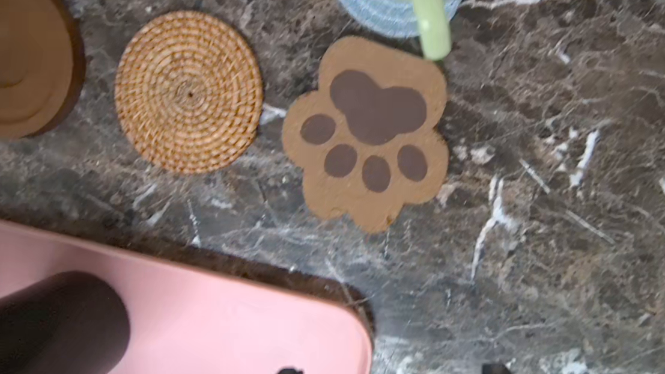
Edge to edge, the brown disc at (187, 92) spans 10.5 cm.
